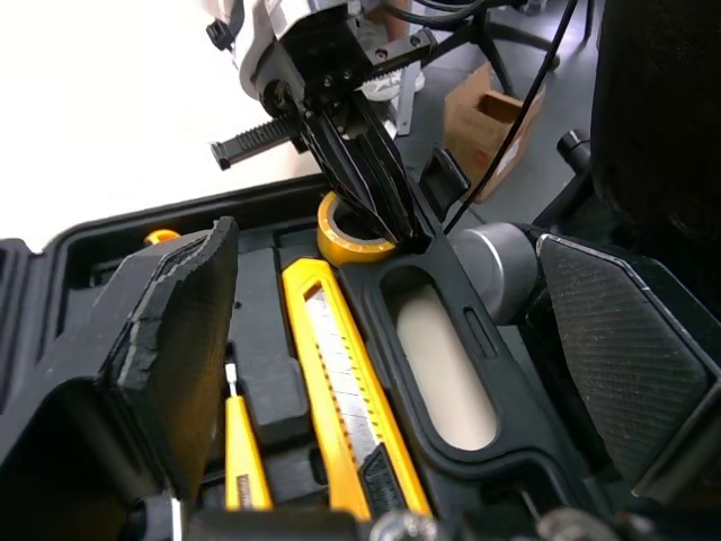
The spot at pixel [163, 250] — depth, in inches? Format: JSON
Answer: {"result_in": 2.9}
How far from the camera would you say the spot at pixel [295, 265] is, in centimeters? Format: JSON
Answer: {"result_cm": 23.2}
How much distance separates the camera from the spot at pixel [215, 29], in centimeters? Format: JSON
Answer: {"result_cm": 25.1}
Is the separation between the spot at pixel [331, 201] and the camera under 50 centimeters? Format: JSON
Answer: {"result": true}
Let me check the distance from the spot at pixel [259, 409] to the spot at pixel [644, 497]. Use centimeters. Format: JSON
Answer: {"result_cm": 14.2}
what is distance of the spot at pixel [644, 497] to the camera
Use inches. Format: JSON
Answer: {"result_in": 2.8}
